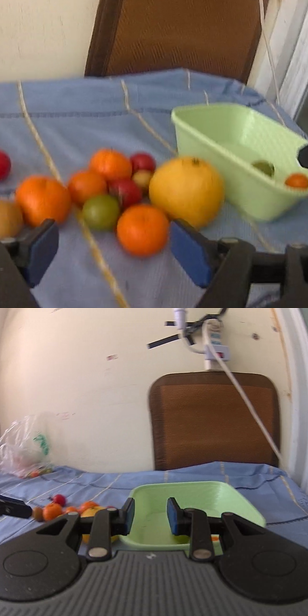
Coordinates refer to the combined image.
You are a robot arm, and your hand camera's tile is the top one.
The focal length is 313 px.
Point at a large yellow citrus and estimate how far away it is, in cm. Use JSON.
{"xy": [186, 191], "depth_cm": 23.2}
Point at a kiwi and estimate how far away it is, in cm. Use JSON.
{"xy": [3, 219], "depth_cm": 19.2}
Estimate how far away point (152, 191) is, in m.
0.252
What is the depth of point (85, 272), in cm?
19.6
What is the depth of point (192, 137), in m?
0.306
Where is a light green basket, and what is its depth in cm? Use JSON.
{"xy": [219, 132], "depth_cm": 40.4}
